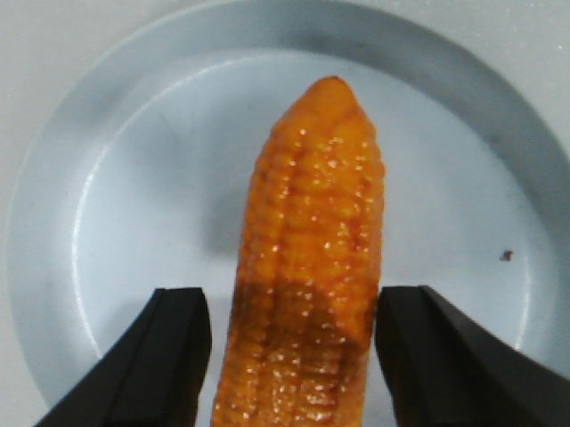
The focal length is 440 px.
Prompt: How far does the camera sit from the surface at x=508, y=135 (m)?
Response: 0.129 metres from the camera.

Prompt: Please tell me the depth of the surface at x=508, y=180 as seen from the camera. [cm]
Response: 13.3 centimetres, roughly.

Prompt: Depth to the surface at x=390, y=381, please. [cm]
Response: 10.0 centimetres.

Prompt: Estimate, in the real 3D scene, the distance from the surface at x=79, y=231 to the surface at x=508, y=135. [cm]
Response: ~14.3 centimetres

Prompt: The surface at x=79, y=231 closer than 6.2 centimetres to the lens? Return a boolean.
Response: false

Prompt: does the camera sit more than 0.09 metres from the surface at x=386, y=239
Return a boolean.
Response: true

